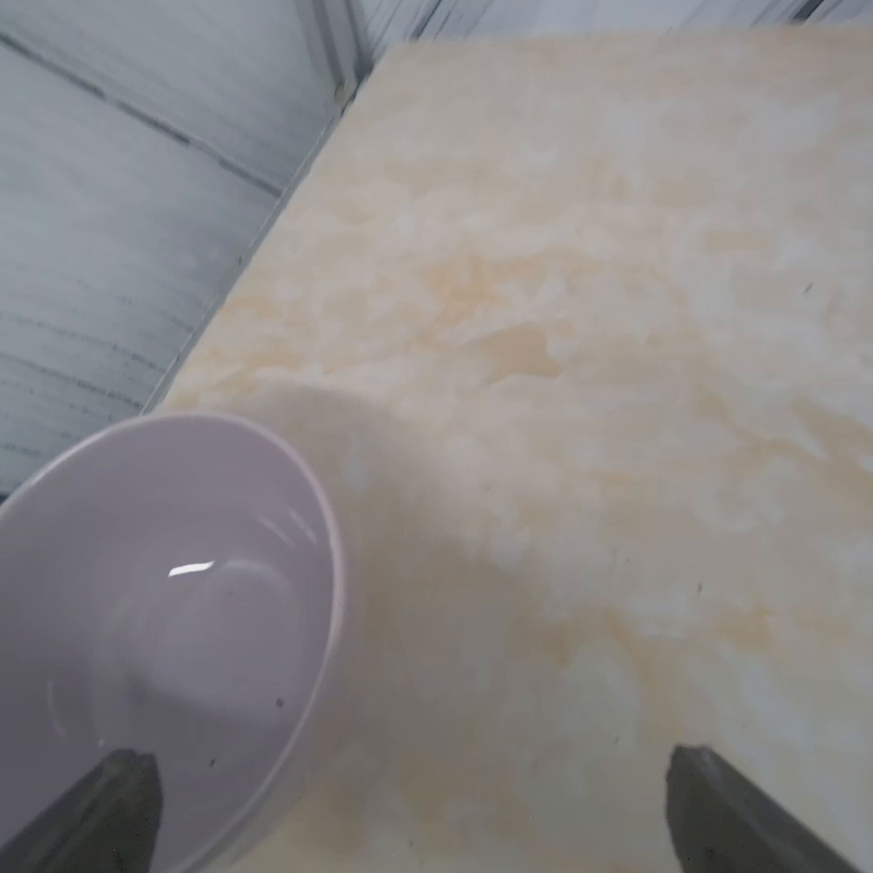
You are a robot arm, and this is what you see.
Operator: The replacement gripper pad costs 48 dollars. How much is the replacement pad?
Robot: 48 dollars
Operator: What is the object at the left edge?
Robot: It is a pale purple bowl.
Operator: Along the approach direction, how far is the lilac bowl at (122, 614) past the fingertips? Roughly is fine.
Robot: 3 inches
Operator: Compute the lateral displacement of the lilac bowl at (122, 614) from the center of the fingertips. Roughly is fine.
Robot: left 3 inches
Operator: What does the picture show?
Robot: A close view of a marbled beige surface with a round, glossy item at the left, pale wood-look panels behind, and dark gripper tips at the bottom edge.
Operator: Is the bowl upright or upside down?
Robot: It is upright, with its open side facing up.
